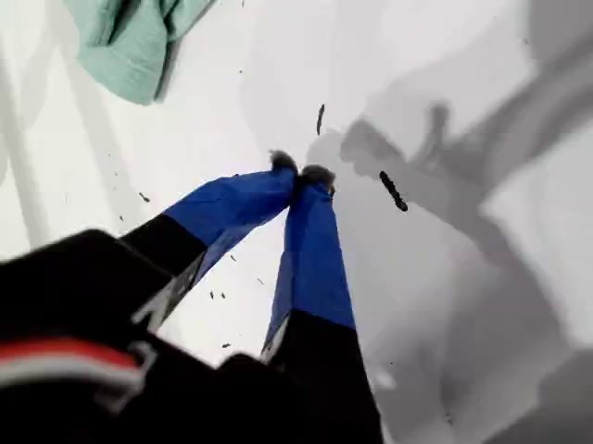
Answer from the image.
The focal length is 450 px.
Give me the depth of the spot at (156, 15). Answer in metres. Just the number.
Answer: 0.212
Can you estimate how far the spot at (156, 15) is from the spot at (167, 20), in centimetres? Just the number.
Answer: 0.6
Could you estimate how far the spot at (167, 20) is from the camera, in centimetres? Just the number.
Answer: 21.7
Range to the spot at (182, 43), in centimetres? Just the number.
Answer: 21.9
